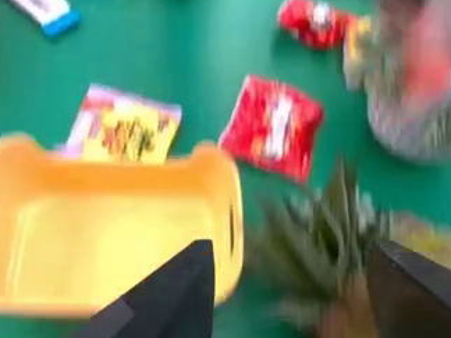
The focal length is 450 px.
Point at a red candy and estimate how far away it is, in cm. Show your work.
Pixel: (266, 139)
Edges: (235, 111), (314, 141)
Apparent span = √((314 - 235)² + (141 - 111)²) = 85 px
Real span ≈ 7.0 cm
Depth = focal length · real span / apparent span = 450 · 7.0 / 85 = 37.1 cm
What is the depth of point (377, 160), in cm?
37.5
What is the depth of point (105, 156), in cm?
32.7
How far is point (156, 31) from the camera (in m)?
0.410
